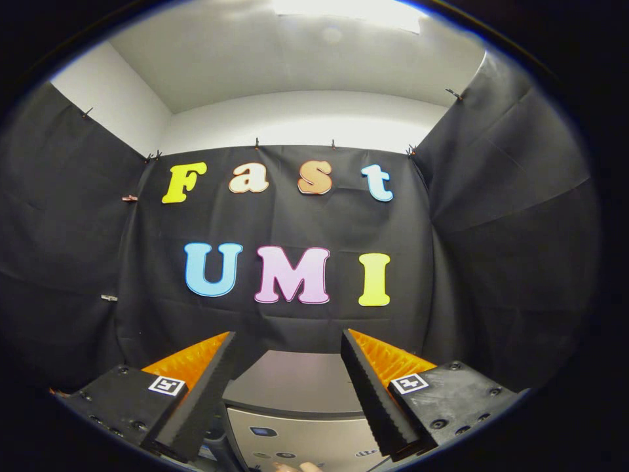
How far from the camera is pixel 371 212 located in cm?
112.8

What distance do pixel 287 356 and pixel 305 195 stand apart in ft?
3.048

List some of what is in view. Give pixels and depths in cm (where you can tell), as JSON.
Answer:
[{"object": "washing machine", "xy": [296, 400], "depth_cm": 25.4}, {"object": "bright lamp", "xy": [348, 11]}]

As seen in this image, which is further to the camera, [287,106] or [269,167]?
[287,106]

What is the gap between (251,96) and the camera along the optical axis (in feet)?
6.939

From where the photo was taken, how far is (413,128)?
6.234 ft

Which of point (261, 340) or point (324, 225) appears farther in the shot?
point (324, 225)

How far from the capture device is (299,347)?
862 millimetres

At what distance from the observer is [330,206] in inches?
44.81

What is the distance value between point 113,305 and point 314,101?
2.860 metres

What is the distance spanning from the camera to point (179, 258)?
975 millimetres

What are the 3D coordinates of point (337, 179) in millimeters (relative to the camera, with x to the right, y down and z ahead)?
(139, -376, 1203)

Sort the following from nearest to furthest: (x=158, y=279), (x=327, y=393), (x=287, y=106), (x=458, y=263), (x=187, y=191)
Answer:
1. (x=327, y=393)
2. (x=458, y=263)
3. (x=158, y=279)
4. (x=187, y=191)
5. (x=287, y=106)

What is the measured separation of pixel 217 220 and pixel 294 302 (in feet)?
2.090

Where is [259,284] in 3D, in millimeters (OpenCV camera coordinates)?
(-258, 264, 962)

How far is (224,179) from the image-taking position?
1178mm

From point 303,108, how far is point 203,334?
2480 millimetres

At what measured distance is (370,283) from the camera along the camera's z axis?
3.245 feet
